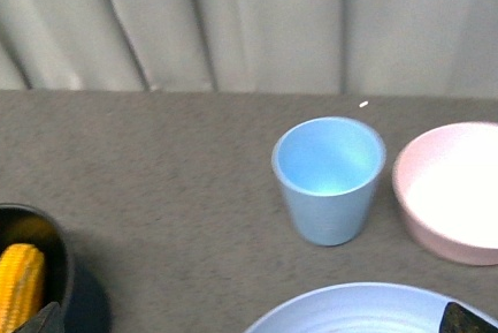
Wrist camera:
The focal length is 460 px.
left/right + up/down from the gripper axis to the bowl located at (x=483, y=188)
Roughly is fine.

Right: 221 millimetres; down: 101 millimetres

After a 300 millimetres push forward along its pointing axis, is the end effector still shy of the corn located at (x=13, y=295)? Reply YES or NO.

NO

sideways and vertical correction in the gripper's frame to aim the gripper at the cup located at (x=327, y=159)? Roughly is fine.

Right: 91 millimetres; down: 79 millimetres

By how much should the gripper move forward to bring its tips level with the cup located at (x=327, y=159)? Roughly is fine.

Around 266 millimetres

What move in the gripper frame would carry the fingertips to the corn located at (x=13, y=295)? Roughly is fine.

Left: 164 millimetres; down: 174 millimetres; forward: 210 millimetres

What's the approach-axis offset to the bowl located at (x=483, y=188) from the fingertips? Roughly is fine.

Around 259 millimetres

